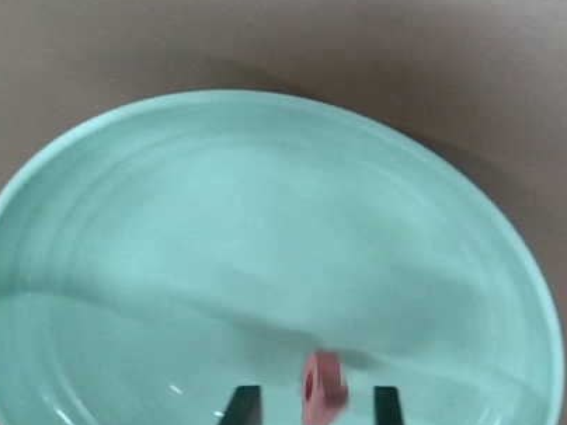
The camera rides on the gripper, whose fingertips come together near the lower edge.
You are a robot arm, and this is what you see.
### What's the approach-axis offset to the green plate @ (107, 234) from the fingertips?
The green plate is 22 millimeters ahead.

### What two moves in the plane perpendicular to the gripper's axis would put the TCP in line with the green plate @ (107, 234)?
You'd move 71 millimeters to the left and 53 millimeters up.

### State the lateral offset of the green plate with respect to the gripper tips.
71 millimeters to the left, approximately.

